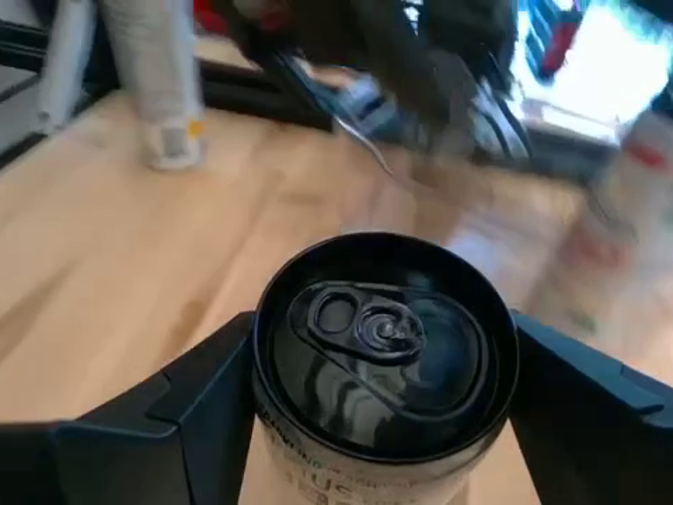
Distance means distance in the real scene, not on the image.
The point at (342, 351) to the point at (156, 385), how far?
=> 1.7 inches.
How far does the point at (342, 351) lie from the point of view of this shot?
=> 3.9 inches.
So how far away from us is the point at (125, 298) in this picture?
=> 11.9 inches.
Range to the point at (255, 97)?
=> 19.2 inches.
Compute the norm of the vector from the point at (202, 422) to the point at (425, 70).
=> 3.7 inches.
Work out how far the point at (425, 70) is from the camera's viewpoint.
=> 4.5 inches.
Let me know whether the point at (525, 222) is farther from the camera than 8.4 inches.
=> Yes.
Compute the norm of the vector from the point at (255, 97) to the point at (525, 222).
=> 11.9 inches.
